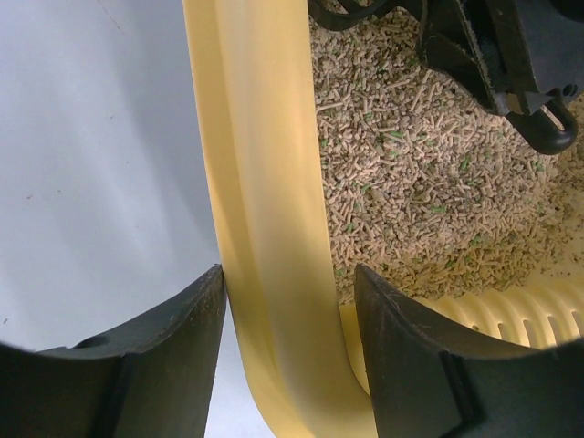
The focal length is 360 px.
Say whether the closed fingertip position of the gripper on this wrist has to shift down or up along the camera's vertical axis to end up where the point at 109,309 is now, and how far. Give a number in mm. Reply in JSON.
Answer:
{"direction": "down", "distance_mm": 29}

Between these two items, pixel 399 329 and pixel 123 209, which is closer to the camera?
pixel 399 329

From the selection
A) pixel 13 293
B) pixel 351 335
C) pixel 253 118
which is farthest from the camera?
pixel 13 293

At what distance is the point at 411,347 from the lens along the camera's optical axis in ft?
0.243

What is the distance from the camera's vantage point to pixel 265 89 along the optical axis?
10.7 centimetres

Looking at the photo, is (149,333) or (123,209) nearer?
(149,333)

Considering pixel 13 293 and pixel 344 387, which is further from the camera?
pixel 13 293

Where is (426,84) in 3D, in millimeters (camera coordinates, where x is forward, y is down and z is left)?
(189, -76, -73)

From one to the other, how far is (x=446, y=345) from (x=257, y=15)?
0.321 feet

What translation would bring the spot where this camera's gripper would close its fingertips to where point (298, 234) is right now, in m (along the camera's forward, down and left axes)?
(-0.032, -0.015, -0.004)

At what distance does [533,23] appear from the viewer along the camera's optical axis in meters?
0.094

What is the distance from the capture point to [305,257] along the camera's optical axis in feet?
0.390

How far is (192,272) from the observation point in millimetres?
202

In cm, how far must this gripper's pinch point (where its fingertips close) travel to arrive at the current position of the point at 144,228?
9.3

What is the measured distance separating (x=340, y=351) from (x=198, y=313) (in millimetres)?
55

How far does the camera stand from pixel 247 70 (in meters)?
0.106

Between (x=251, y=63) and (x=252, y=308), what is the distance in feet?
0.274

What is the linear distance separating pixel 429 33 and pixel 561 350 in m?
0.158

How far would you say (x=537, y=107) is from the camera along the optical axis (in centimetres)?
11.0

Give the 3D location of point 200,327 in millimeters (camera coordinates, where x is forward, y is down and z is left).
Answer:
(103, 29, 26)

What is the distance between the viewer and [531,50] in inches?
3.85

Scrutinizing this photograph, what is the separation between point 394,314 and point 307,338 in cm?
4.4

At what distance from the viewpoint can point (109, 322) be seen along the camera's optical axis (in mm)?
197

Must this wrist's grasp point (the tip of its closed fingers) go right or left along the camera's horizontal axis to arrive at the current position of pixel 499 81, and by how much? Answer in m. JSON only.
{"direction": "right", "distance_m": 0.073}

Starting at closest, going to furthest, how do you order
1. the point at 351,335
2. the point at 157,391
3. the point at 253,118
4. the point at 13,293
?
the point at 157,391 → the point at 253,118 → the point at 351,335 → the point at 13,293

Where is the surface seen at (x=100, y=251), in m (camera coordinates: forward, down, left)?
(0.193, 0.014, 0.104)

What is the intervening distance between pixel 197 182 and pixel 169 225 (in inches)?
1.12
